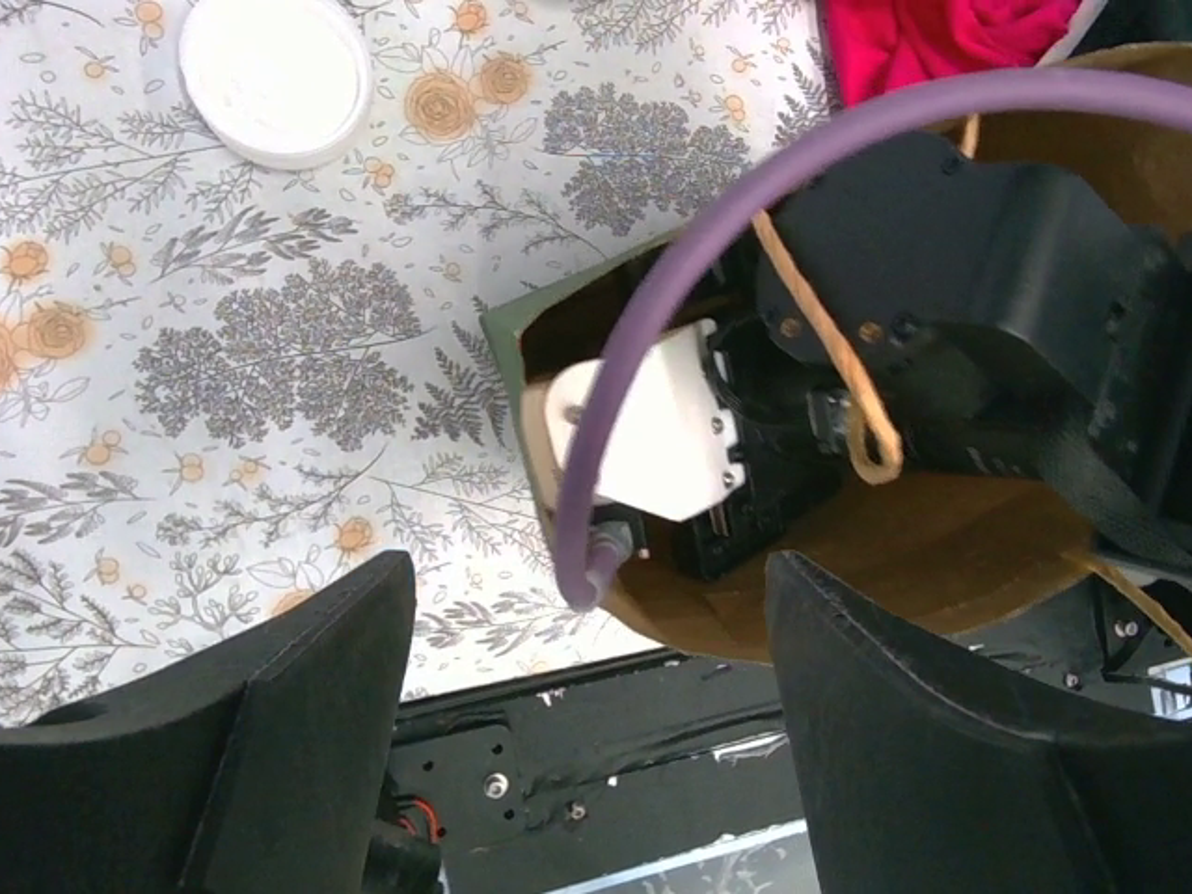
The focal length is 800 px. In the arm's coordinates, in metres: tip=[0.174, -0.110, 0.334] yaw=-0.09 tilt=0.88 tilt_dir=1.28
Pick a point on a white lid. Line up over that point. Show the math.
White lid: at (274, 60)
Where the gripper would land: (473, 480)
Offset right in the image ≈ -0.104 m
Offset up in the image ≈ 0.222 m
Image right, in the arm's axes = (cos(yaw), sin(yaw)) = (cos(-0.09), sin(-0.09)) = (0.996, -0.090)
Image up, in the arm's axes = (-sin(yaw), cos(yaw)) = (0.090, 0.996)
Move = offset right × image right + offset up × image up = -0.104 × (0.996, -0.090) + 0.222 × (0.090, 0.996) = (-0.084, 0.230) m
New position = tip + move = (0.174, -0.110) + (-0.084, 0.230) = (0.090, 0.120) m
Distance to move = √((-0.084)² + 0.230²) = 0.245 m
Lined up before the move (within 0.02 m)? 0.245 ≥ 0.02, so no
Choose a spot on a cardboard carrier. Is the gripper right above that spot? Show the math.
Cardboard carrier: at (988, 572)
Where the gripper would land: (473, 480)
Offset right in the image ≈ 0.153 m
Offset up in the image ≈ -0.022 m
Image right, in the arm's axes = (cos(yaw), sin(yaw)) = (cos(-0.09), sin(-0.09)) = (0.996, -0.090)
Image up, in the arm's axes = (-sin(yaw), cos(yaw)) = (0.090, 0.996)
Move = offset right × image right + offset up × image up = 0.153 × (0.996, -0.090) + (-0.022) × (0.090, 0.996) = (0.150, -0.036) m
New position = tip + move = (0.174, -0.110) + (0.150, -0.036) = (0.324, -0.146) m
Distance to move = √(0.150² + (-0.036)²) = 0.154 m
Lined up (within 0.02 m)? 0.154 ≥ 0.02, so no
